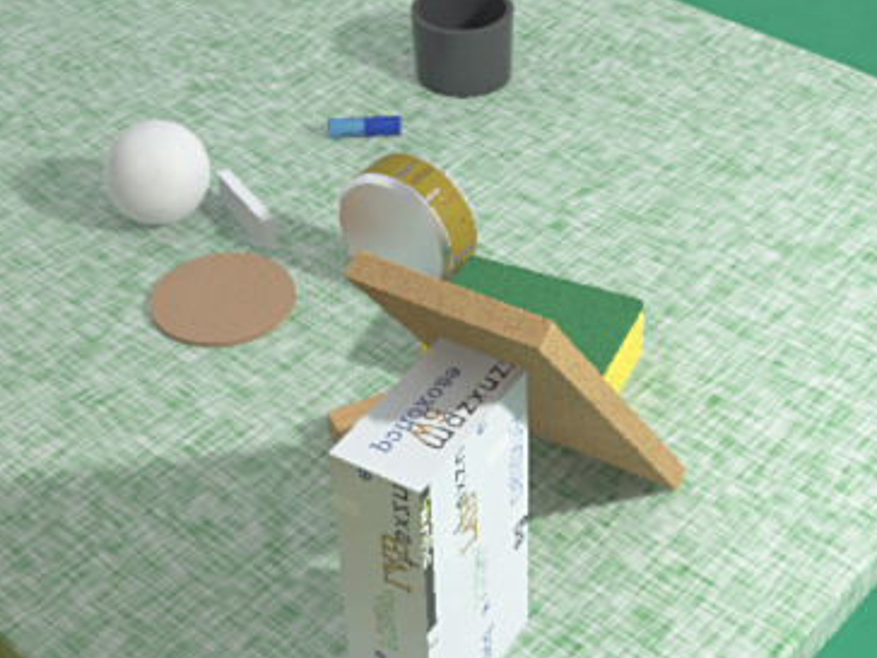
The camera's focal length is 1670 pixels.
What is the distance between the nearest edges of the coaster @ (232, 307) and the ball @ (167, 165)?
Roughly 3.3 centimeters.
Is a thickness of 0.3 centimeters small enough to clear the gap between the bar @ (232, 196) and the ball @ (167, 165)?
Yes.
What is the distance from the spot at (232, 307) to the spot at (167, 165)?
Roughly 10.4 centimeters.
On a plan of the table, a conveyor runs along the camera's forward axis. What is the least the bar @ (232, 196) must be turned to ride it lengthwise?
Roughly 30°.
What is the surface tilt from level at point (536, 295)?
Roughly 0°.
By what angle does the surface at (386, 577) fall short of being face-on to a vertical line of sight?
Roughly 90°.
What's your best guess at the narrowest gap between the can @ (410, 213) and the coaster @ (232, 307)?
Roughly 3.9 centimeters.
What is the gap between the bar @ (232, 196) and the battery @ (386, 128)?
Roughly 8.7 centimeters.
